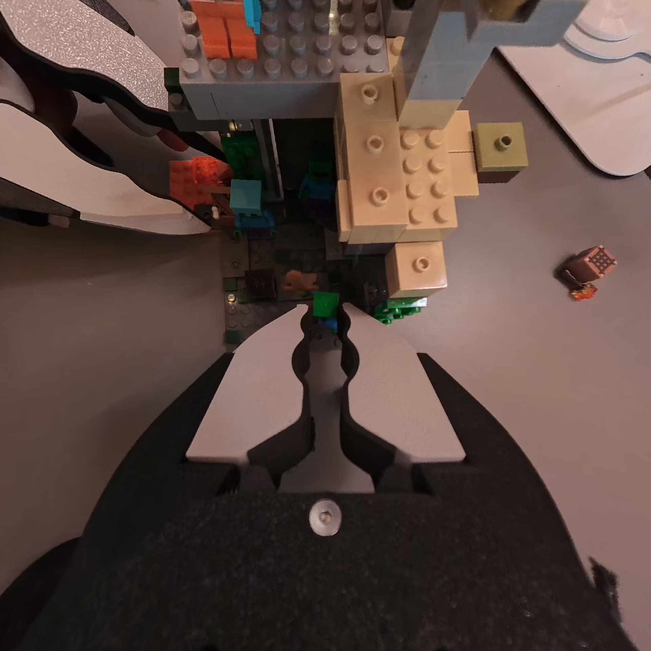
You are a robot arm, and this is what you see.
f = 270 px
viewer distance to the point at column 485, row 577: 4.3 cm.
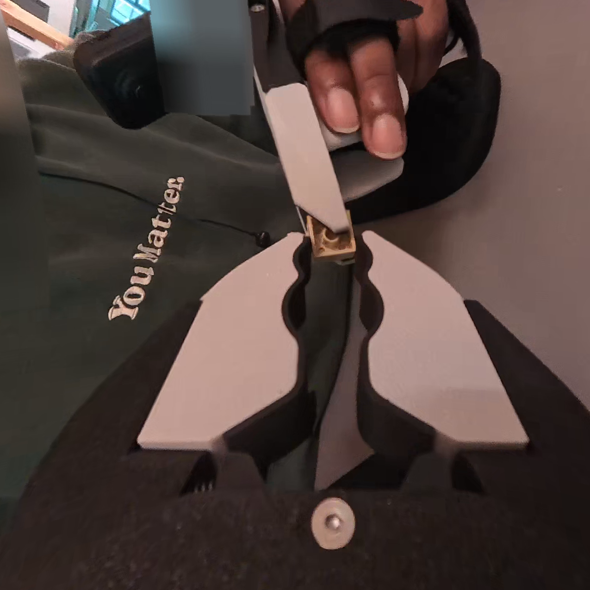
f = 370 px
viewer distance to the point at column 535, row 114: 21.5 cm.
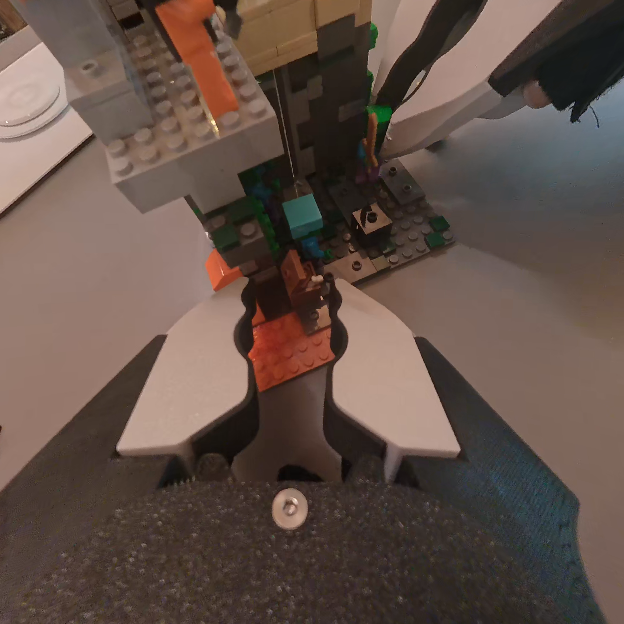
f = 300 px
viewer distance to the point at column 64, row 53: 6.9 cm.
